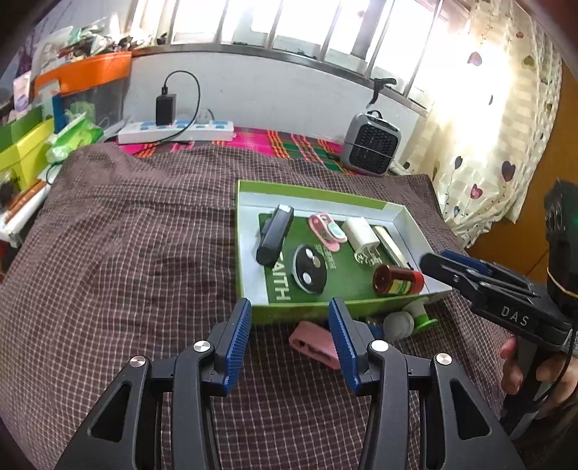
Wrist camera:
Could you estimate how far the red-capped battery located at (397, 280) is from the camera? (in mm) 198
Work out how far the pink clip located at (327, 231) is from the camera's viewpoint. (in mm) 235
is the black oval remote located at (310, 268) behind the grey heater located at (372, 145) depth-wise No.
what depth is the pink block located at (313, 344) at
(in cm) 14.8
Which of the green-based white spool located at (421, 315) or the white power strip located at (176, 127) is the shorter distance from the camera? green-based white spool
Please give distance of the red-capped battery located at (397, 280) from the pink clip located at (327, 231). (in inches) 3.5
